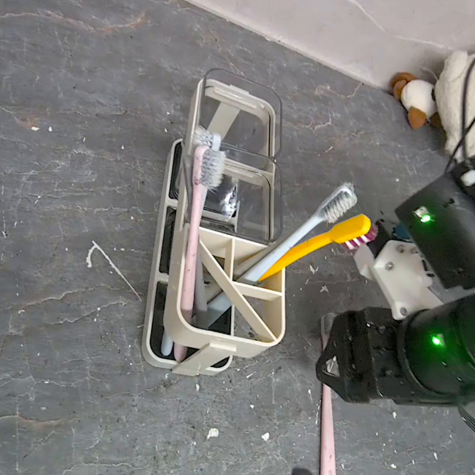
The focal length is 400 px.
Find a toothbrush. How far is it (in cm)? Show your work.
Pixel: (353, 233)
Edges: (270, 268), (371, 225)
Span in the image = √((371 − 270)² + (268 − 225)²) = 110 px
Real span ≈ 7.4 cm
Distance = focal length × real span / span in the image = 400 × 7.4 / 110 = 26.9 cm
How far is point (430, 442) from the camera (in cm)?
42.4
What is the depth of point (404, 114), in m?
0.626
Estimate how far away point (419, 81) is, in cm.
61.1
